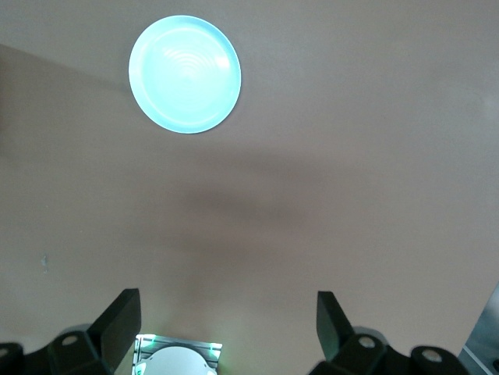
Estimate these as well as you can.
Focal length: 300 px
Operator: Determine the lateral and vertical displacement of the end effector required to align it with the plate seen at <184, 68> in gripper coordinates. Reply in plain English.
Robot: It's 100 mm to the left and 222 mm up.
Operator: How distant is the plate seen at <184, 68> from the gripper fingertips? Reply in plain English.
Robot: It measures 448 mm.
